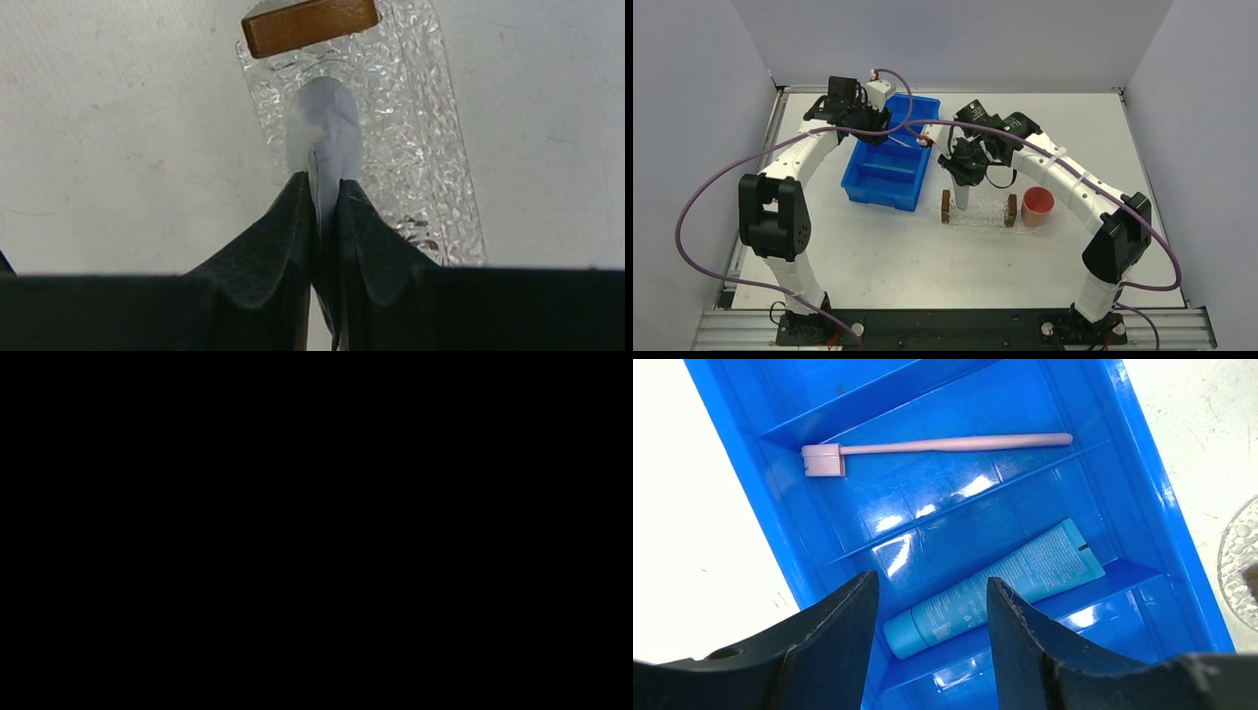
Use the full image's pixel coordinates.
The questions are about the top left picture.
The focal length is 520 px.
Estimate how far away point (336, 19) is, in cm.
22.7
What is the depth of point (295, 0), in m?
0.301
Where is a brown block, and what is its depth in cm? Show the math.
Pixel: (311, 21)
Edges: (246, 37), (374, 2)
Span in the image = √((374 − 246)² + (37 − 2)²) = 133 px
Real span ≈ 5.8 cm
Depth = focal length × real span ÷ span in the image = 520 × 5.8 ÷ 133 = 22.7 cm
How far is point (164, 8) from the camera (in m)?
0.303
